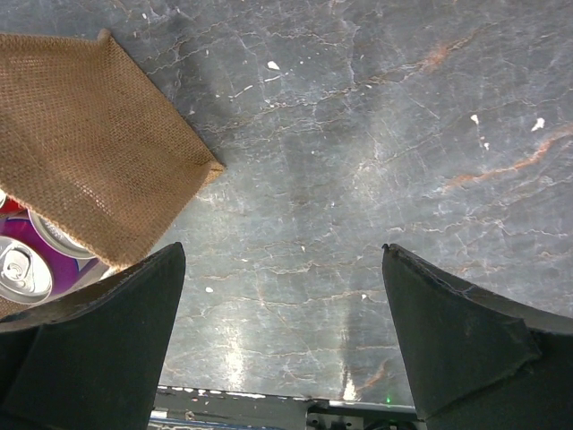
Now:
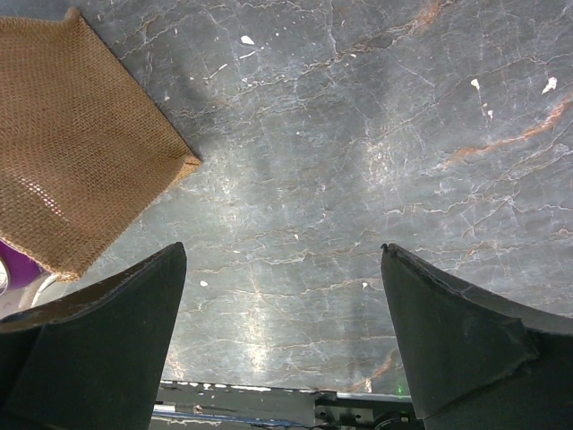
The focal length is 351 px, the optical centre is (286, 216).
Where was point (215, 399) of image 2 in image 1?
[208, 406]
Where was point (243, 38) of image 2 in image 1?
[270, 64]
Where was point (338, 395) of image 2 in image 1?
[331, 403]
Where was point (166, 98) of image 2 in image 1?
[192, 112]
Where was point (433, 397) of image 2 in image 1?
on the gripper
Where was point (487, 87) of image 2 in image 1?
[485, 122]
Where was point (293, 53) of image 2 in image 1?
[314, 80]
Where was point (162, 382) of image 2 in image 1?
[159, 385]
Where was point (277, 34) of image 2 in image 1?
[302, 62]
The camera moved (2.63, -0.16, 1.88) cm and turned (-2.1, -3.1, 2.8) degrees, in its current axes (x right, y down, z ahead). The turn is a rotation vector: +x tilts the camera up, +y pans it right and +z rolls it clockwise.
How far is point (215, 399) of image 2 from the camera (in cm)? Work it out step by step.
In image 1: (208, 406)
Lens distortion: small
Corrected for the turn = (208, 406) rotated by (2.1, 3.1, -2.8) degrees = (238, 391)
Parallax in x = 238 − 215 = 23 px
Pixels from centre = 238 − 286 = -48 px
Depth = (focal length × move right − pixels from centre × move ahead) / parallax = (351 × 2.63 − (-48) × 1.88) / 23 = (923.13 − (-90.24)) / 23 = 1013.37 / 23 = 44.1 cm
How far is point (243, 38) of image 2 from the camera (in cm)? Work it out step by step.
In image 1: (270, 64)
Lens distortion: small
Corrected for the turn = (270, 64) rotated by (2.1, 3.1, -2.8) degrees = (281, 49)
Parallax in x = 281 − 243 = 38 px
Pixels from centre = 281 − 286 = -5 px
Depth = (focal length × move right − pixels from centre × move ahead) / parallax = (351 × 2.63 − (-5) × 1.88) / 38 = (923.13 − (-9.4)) / 38 = 932.53 / 38 = 24.5 cm
